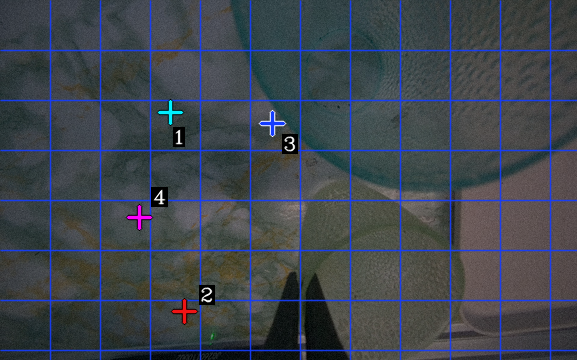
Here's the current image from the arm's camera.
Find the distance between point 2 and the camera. Approximately 19.3 cm.
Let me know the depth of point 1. Approximately 15.2 cm.
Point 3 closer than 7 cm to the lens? No.
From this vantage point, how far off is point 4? Approximately 17.2 cm.
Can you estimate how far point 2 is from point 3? Approximately 18.8 cm.
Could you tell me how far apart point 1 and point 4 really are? Approximately 9.0 cm.
